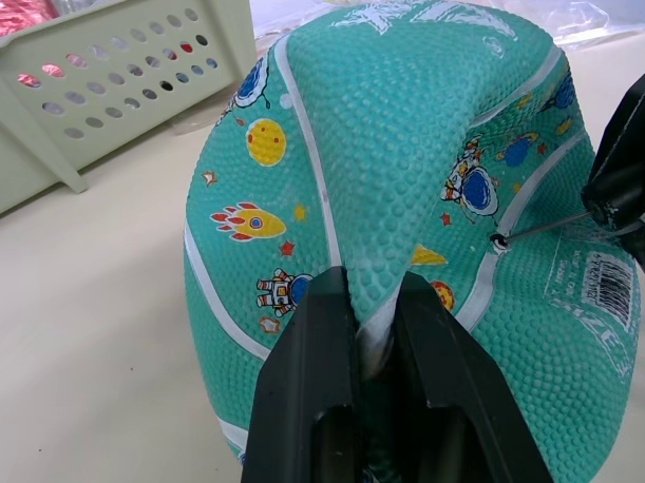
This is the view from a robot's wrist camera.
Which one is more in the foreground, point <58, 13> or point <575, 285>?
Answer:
point <575, 285>
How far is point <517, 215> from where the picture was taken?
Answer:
about 14.5 cm
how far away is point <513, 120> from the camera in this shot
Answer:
about 13.3 cm
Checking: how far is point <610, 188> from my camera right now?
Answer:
about 12.7 cm
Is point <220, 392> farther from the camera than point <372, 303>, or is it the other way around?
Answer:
point <220, 392>
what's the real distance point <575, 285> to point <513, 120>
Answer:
about 5.6 cm
